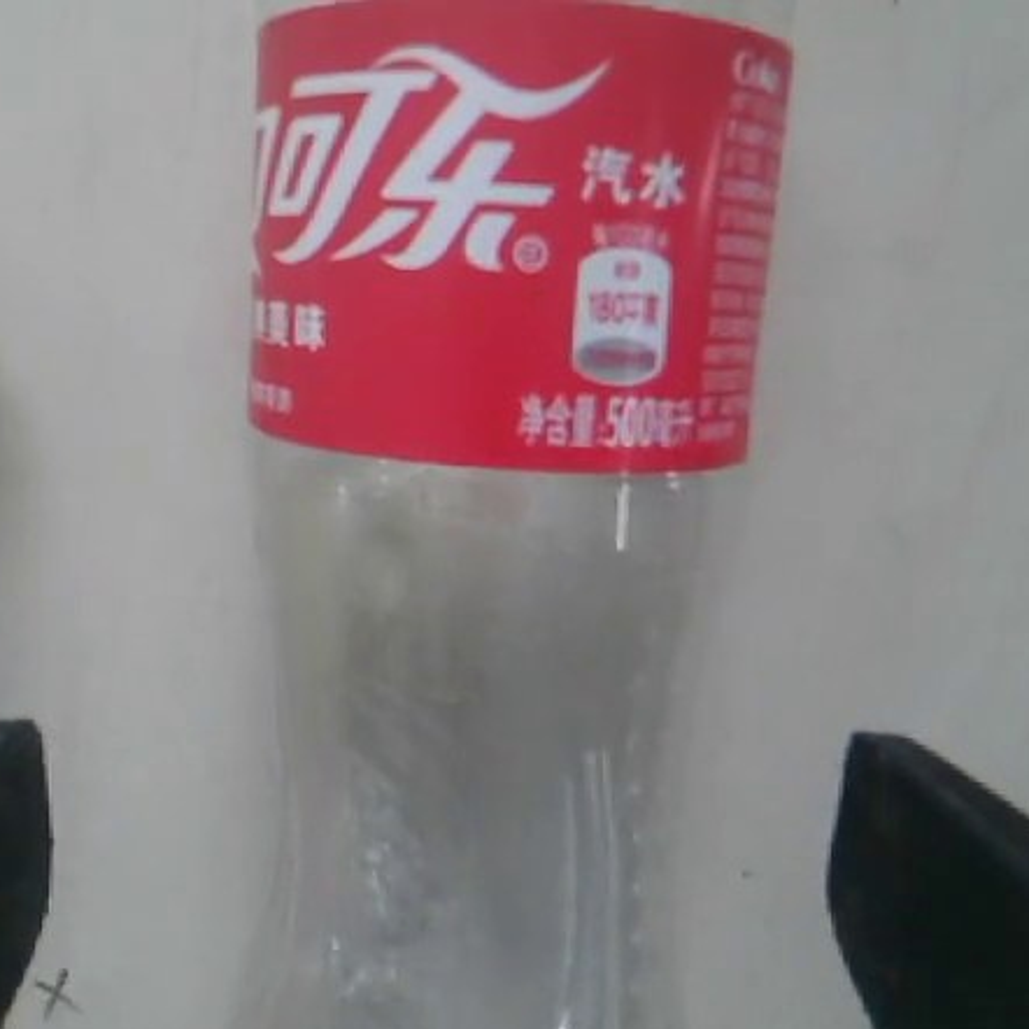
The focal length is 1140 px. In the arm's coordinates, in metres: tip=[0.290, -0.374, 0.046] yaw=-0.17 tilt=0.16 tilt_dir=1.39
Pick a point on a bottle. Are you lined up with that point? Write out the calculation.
Bottle: pixel (483, 583)
Spot straight below the gripper: (452, 628)
Offset right in the image ~ 0.005 m
Offset up in the image ~ 0.008 m
Image right, in the arm's axes = (cos(yaw), sin(yaw)) = (cos(-0.17), sin(-0.17)) = (0.986, -0.169)
Image up, in the arm's axes = (-sin(yaw), cos(yaw)) = (0.169, 0.986)
Move = offset right * image right + offset up * image up = 0.005 * (0.986, -0.169) + 0.008 * (0.169, 0.986) = (0.006, 0.007) m
New position = tip + move = (0.290, -0.374) + (0.006, 0.007) = (0.296, -0.367) m
Length of the move = sqrt(0.006**2 + 0.007**2) = 0.009 m
Lined up (within 0.02 m)? 0.009 < 0.02, so yes
